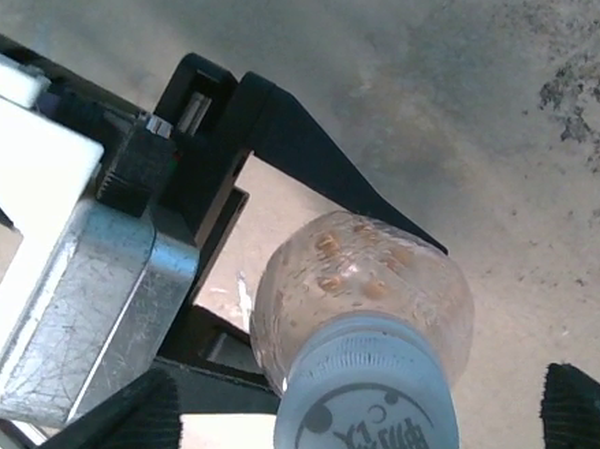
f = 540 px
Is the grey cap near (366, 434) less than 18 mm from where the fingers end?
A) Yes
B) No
A)
